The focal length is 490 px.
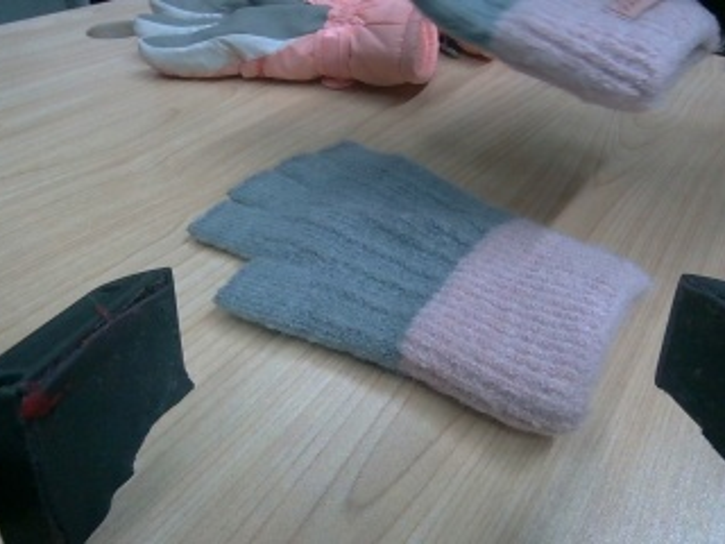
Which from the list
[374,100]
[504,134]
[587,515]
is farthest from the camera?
[374,100]

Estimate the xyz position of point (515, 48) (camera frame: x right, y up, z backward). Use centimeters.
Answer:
(5.4, 7.8, -17.1)

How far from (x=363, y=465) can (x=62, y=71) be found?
34.6cm

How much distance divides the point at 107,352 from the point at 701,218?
0.238 metres

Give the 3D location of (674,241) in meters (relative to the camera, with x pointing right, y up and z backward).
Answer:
(0.130, 0.013, -0.201)

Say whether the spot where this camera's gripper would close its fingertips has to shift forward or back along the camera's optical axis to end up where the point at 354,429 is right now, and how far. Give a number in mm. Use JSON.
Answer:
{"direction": "forward", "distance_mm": 24}

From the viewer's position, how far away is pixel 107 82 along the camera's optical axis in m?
0.321

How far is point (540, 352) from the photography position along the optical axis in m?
0.133

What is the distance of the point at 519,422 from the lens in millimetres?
129

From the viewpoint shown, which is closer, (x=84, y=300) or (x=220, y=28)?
(x=84, y=300)

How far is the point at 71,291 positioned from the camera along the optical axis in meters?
0.178

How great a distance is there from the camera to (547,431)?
0.413ft

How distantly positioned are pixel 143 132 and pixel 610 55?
0.229m

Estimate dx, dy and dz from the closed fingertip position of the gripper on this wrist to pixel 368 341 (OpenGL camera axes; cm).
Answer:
(-1.0, -1.3, -3.6)

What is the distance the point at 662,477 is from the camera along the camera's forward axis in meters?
0.127

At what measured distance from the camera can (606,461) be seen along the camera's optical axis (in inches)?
5.14

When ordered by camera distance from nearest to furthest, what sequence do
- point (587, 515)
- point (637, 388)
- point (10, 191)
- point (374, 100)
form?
point (587, 515) → point (637, 388) → point (10, 191) → point (374, 100)

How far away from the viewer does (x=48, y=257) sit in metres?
0.192

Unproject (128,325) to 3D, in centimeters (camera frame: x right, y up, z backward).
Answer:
(-3.5, -0.8, -7.4)

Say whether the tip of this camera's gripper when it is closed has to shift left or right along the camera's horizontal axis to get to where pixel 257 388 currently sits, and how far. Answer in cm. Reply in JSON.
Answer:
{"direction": "left", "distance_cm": 4.4}

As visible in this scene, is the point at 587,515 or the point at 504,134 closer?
the point at 587,515

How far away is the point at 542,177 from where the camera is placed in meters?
0.236

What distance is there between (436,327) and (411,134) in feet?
0.500

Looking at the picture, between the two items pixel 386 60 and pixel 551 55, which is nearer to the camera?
pixel 551 55

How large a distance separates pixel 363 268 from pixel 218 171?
108 mm

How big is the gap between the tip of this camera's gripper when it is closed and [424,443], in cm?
4.5

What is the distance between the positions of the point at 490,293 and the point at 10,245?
186mm
